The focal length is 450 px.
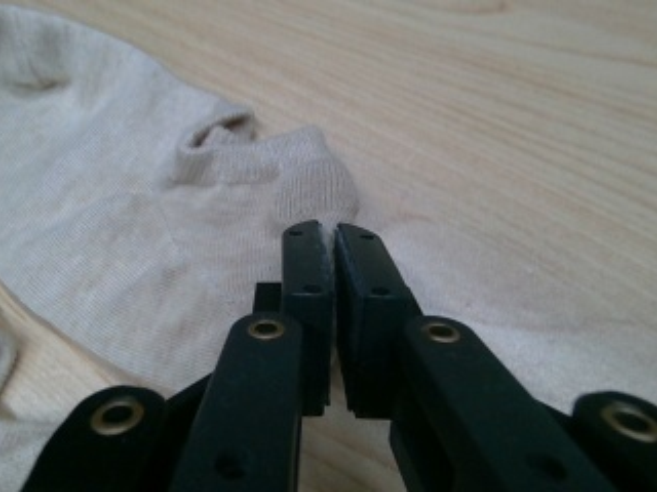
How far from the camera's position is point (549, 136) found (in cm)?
13.7

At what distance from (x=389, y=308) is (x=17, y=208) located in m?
0.106

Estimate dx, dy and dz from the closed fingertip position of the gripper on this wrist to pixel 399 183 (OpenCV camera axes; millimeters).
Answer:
(21, -24, 17)

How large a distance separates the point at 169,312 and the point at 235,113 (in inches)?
2.51

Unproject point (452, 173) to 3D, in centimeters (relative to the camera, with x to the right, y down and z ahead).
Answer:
(3.5, -2.1, 13.2)

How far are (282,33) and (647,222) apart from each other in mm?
129

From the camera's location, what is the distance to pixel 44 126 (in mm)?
138

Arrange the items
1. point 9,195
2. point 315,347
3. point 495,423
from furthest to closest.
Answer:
point 9,195
point 315,347
point 495,423

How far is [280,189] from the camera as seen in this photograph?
0.356 feet

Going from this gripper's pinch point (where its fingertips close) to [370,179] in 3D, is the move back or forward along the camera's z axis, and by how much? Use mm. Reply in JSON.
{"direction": "forward", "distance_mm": 18}

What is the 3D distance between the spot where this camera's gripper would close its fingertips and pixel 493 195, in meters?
0.053

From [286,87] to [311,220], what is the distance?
0.067 m

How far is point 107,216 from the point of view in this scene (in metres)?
0.108

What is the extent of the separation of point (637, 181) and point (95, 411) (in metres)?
0.142

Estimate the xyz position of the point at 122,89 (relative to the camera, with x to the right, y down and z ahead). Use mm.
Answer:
(-67, -51, 139)

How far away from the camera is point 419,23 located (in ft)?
0.533

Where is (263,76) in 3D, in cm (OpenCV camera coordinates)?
(-2.3, -5.8, 15.2)

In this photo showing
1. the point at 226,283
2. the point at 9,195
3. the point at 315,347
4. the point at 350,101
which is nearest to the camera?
the point at 315,347

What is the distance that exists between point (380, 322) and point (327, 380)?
0.014 metres

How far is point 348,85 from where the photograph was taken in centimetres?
14.9

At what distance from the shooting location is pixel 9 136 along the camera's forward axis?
0.136 metres

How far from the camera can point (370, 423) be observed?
100 millimetres

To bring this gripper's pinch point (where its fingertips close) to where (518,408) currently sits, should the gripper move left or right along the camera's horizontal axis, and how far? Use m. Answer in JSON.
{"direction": "right", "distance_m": 0.024}

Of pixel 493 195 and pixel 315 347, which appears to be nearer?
pixel 315 347

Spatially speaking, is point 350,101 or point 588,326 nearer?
point 588,326

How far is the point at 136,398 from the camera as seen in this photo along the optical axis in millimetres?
59

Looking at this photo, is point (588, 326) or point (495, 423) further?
point (588, 326)
